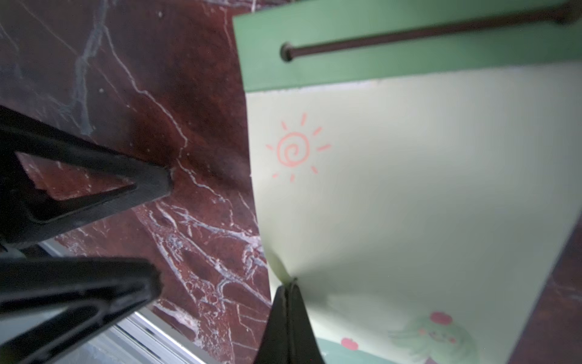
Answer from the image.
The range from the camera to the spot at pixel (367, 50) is 5.3 centimetres.
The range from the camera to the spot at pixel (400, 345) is 8.4 centimetres.
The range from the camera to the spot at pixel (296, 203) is 7.8 centimetres.
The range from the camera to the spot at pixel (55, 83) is 11.4 centimetres.
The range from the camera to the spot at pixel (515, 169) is 5.4 centimetres.
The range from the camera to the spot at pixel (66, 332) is 6.1 centimetres.
